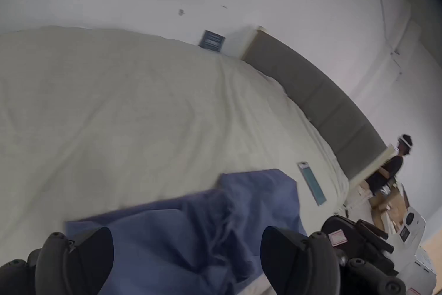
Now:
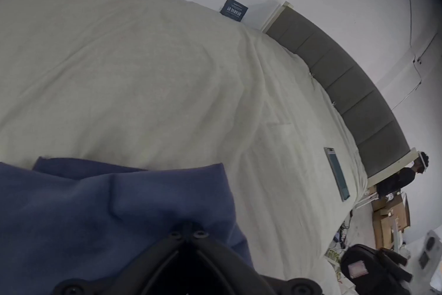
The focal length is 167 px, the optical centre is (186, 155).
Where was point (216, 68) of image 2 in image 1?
[196, 116]
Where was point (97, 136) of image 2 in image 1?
[121, 181]
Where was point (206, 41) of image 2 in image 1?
[188, 89]
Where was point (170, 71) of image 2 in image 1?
[162, 127]
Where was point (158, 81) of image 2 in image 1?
[154, 137]
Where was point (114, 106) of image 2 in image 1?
[128, 160]
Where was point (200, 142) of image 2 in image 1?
[187, 178]
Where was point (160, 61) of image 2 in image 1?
[154, 118]
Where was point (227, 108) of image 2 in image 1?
[205, 150]
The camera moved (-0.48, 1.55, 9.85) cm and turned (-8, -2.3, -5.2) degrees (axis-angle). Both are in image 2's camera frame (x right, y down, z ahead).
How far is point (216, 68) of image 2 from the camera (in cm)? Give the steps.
In image 1: (196, 116)
Lens distortion: too large to triangulate
Estimated depth ≈ 28.3 cm
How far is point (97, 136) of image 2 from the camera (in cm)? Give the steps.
In image 1: (121, 181)
Lens distortion: too large to triangulate
Estimated depth ≈ 14.2 cm
